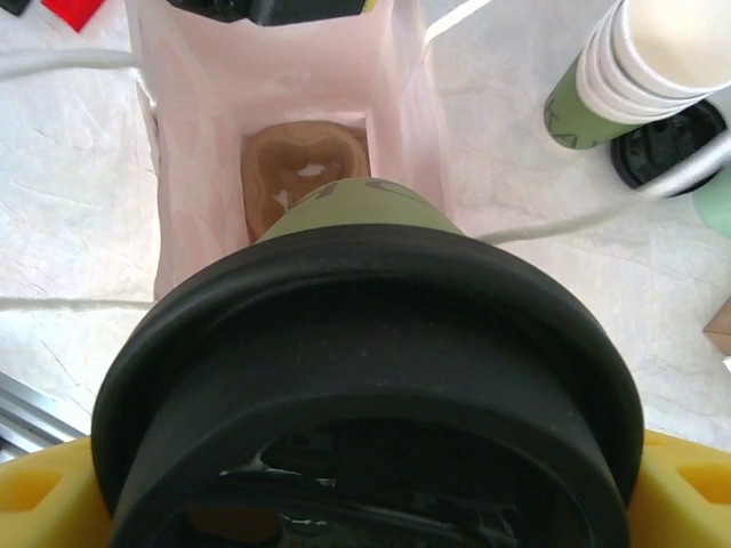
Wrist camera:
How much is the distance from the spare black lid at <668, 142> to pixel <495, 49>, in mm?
about 181 millimeters
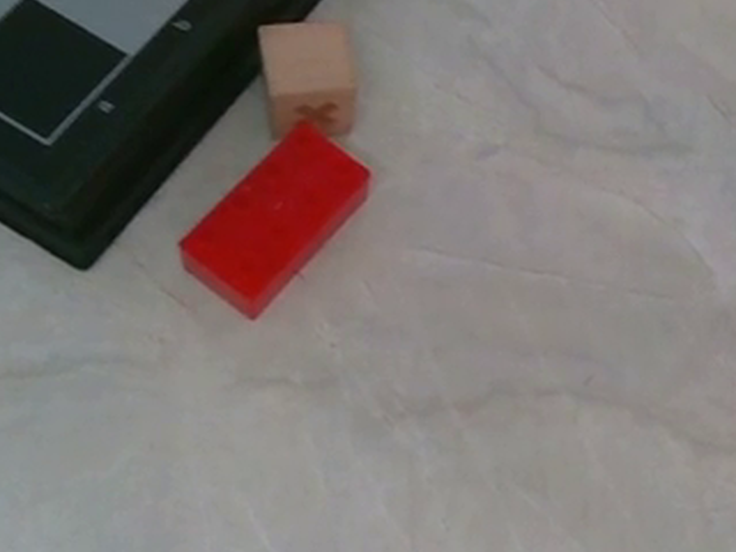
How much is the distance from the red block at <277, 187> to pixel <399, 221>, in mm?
about 48 millimeters
